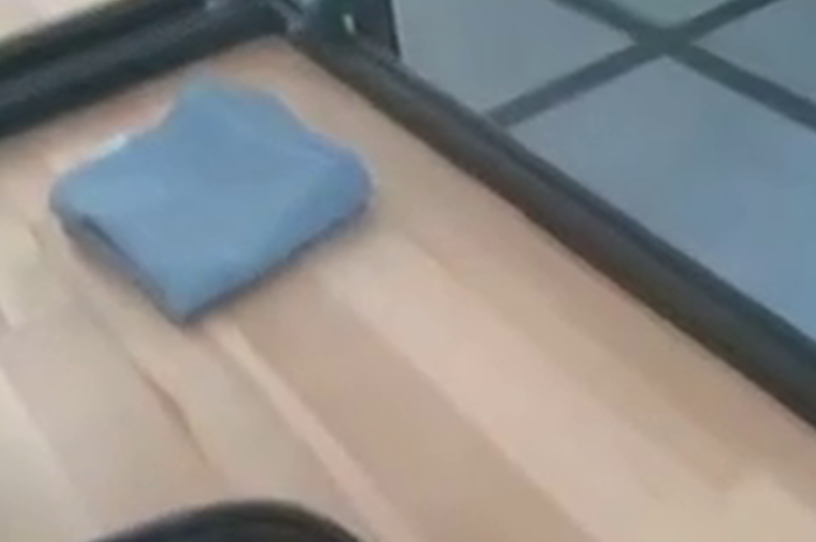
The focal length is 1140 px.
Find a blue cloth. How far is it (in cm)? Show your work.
Location: (225, 190)
Endpoints: (115, 264), (305, 127)
Apparent size = √((305 - 115)² + (264 - 127)²) = 234 px
Physical size ≈ 12.1 cm
Depth = focal length · physical size / apparent size = 1140 · 12.1 / 234 = 58.9 cm
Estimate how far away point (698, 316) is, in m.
0.477
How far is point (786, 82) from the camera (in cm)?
228.8
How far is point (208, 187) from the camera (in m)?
0.567
